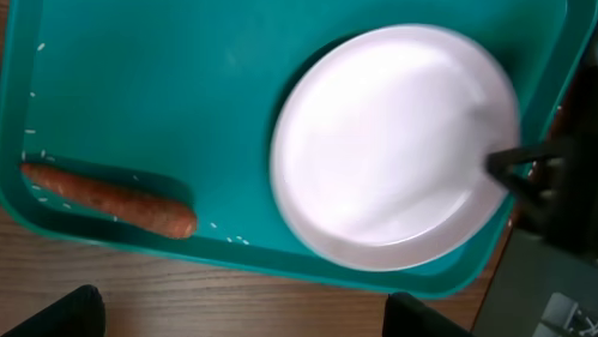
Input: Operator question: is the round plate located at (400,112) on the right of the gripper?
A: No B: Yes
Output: B
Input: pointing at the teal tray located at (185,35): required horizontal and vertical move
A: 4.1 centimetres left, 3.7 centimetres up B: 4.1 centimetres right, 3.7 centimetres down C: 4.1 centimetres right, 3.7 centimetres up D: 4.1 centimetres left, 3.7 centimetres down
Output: A
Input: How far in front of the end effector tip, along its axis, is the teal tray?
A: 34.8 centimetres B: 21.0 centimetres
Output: B
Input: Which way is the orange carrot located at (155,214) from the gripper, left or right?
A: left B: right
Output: A
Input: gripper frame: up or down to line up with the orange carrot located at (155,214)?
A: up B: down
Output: B
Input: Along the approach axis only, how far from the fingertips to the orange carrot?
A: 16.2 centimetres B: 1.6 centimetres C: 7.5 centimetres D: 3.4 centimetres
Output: A
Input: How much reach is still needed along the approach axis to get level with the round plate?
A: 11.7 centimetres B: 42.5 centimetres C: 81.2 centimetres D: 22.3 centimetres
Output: D
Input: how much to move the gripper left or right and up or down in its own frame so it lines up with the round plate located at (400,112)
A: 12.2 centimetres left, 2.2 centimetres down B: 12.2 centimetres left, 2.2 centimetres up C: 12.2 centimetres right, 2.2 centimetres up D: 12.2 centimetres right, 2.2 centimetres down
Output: D
